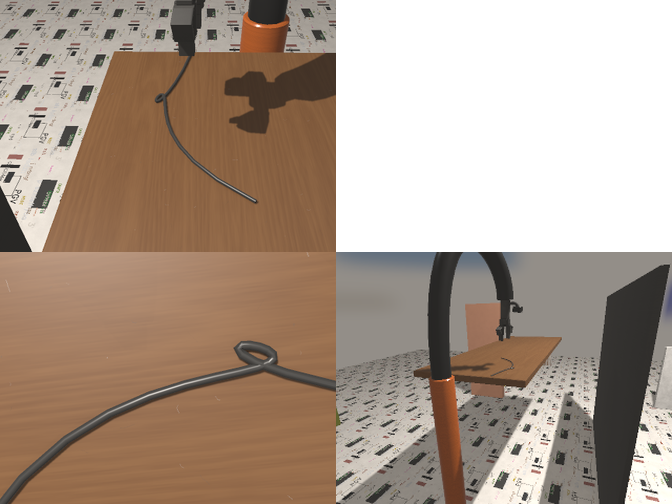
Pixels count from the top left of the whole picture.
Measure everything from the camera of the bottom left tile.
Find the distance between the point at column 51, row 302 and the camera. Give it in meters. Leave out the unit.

0.236

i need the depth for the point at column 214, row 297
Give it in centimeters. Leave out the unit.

23.2

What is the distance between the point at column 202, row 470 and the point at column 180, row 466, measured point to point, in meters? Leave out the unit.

0.012

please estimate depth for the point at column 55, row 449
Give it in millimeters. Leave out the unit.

239

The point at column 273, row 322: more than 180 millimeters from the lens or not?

Yes.

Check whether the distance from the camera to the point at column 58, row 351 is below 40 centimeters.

Yes.

